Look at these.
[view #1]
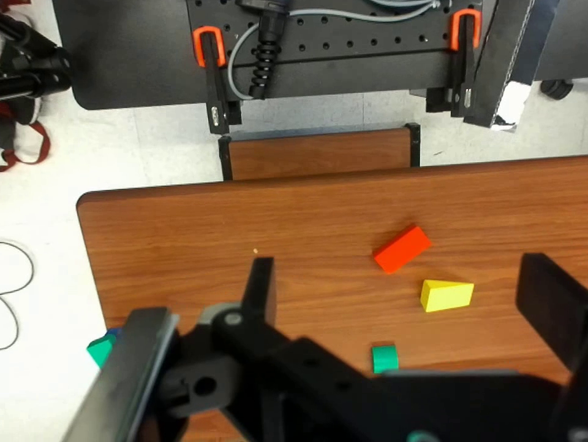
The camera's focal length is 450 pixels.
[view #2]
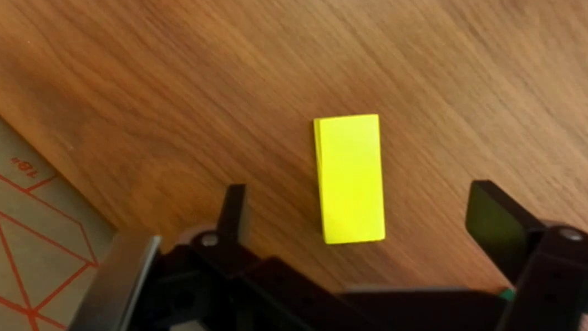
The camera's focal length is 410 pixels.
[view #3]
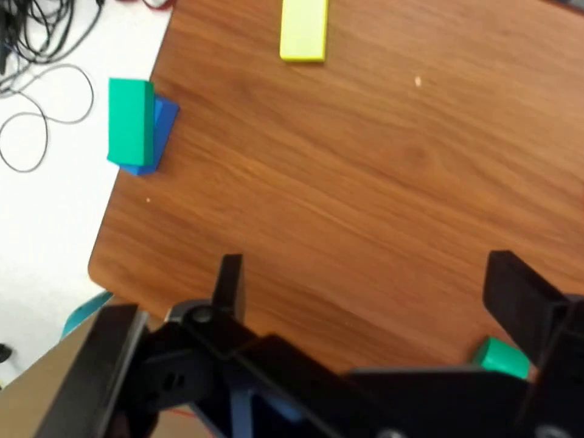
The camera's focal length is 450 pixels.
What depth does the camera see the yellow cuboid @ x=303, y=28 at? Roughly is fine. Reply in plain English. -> The distance from the camera to the yellow cuboid @ x=303, y=28 is 31 centimeters.
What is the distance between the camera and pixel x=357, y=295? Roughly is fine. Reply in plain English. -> Seen from the camera, pixel x=357, y=295 lies at a depth of 35 centimeters.
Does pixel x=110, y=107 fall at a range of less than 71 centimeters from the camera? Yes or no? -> yes
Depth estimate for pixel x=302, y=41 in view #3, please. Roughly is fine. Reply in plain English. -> Relative to the camera, pixel x=302, y=41 in view #3 sits at a depth of 31 centimeters.
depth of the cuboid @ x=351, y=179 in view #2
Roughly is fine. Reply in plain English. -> In camera coordinates, the cuboid @ x=351, y=179 in view #2 has a depth of 19 centimeters.
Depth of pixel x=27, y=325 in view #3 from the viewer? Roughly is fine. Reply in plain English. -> The camera depth at pixel x=27, y=325 in view #3 is 152 centimeters.
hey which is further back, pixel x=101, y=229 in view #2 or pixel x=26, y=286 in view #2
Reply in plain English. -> Depth comparison of pixel x=101, y=229 in view #2 and pixel x=26, y=286 in view #2: the farther is pixel x=101, y=229 in view #2.
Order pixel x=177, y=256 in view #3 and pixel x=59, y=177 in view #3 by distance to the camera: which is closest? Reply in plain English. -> In the depth comparison of pixel x=177, y=256 in view #3 and pixel x=59, y=177 in view #3, the closer one is pixel x=177, y=256 in view #3.
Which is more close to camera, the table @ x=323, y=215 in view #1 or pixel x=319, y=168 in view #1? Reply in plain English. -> Out of the table @ x=323, y=215 in view #1 and pixel x=319, y=168 in view #1, closest to the camera is the table @ x=323, y=215 in view #1.
